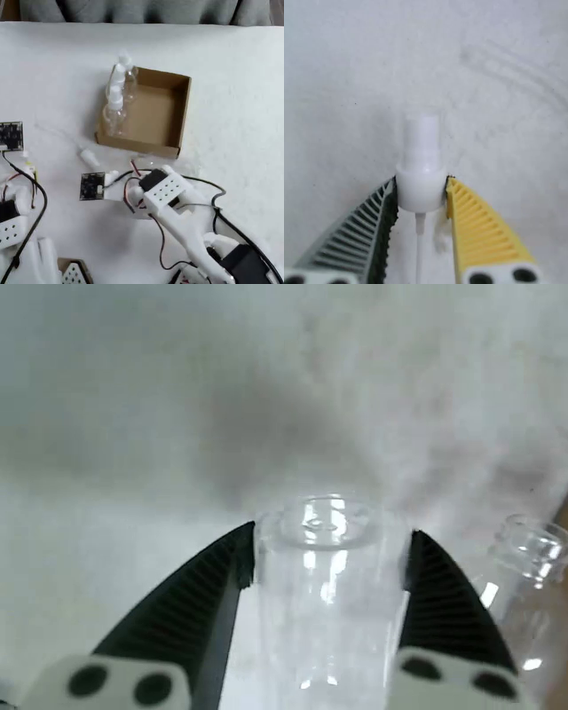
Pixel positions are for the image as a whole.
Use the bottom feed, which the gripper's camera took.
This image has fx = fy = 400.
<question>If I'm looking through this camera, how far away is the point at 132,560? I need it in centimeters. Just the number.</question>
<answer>15.4</answer>
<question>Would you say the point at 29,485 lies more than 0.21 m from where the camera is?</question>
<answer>Nope</answer>
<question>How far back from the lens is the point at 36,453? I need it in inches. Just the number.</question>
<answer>5.6</answer>
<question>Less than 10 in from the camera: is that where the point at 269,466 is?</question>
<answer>Yep</answer>
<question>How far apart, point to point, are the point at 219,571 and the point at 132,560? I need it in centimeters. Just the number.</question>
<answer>6.2</answer>
